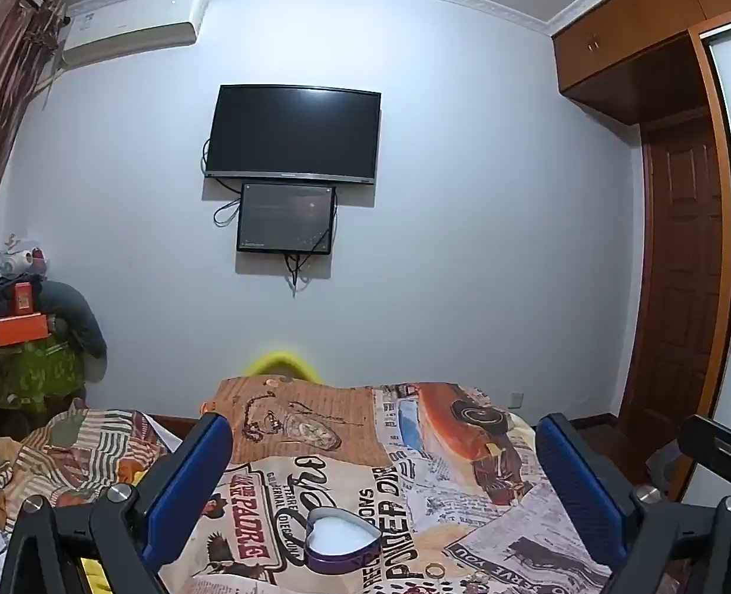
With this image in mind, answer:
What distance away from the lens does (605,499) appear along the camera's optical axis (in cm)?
6.3

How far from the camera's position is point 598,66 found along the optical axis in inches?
51.60

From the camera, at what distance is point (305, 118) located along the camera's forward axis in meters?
1.43

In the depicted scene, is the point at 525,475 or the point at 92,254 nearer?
the point at 525,475

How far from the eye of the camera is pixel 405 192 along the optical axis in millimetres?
1606

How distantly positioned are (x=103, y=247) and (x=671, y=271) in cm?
302.9

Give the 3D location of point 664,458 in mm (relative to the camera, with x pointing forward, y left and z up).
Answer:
(1173, -1447, -772)

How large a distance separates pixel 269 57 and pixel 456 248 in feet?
4.33

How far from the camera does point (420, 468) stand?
2.002 ft

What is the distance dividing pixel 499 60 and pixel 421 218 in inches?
42.59

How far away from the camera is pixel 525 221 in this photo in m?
1.72

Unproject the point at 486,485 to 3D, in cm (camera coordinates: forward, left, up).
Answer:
(61.1, -23.4, -36.7)

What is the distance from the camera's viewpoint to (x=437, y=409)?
35.72 inches

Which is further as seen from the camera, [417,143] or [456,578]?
[417,143]

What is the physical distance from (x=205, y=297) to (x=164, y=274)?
231mm

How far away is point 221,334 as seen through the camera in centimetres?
153.0

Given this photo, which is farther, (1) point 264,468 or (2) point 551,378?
(2) point 551,378
